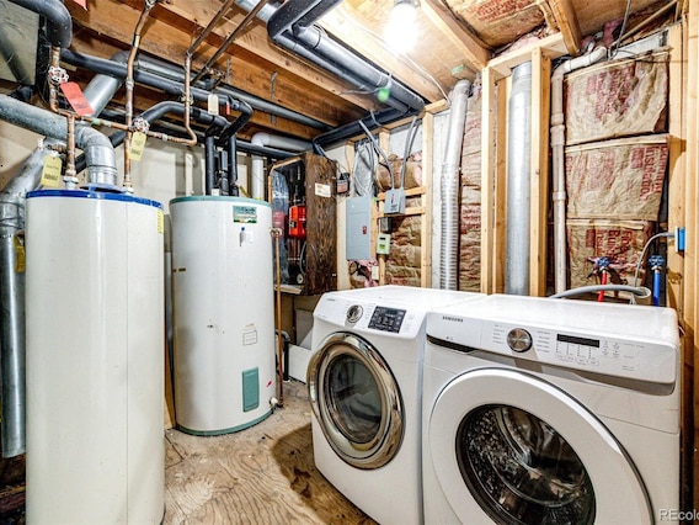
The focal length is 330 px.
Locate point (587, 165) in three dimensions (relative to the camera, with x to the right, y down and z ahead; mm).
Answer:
(1263, -513, 1791)

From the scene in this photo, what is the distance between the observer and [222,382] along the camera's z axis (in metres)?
2.10

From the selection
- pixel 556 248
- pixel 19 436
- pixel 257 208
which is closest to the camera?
pixel 19 436

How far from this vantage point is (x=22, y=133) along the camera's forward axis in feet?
6.67

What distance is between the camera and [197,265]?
6.75 feet

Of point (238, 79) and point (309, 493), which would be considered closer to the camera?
point (309, 493)

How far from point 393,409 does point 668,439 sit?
2.56 feet

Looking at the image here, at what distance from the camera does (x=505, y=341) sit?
104cm

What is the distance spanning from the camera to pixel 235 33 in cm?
166

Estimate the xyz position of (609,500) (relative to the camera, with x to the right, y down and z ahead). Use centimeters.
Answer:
(65, 60, 85)

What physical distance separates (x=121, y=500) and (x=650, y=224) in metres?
2.58

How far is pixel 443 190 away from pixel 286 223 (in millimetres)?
1500

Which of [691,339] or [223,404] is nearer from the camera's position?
[691,339]

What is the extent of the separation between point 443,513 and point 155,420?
46.3 inches

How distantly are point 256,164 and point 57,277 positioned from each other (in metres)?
2.27

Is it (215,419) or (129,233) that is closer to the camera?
(129,233)

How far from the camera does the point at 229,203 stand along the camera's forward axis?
2.09 meters

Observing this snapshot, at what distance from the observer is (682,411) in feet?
4.37

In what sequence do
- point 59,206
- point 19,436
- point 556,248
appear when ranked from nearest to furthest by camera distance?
point 59,206 < point 19,436 < point 556,248

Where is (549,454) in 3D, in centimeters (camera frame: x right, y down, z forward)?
(65, 62, 110)

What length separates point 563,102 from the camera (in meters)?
1.89

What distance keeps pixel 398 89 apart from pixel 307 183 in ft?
3.27

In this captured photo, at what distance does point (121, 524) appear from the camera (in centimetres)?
124
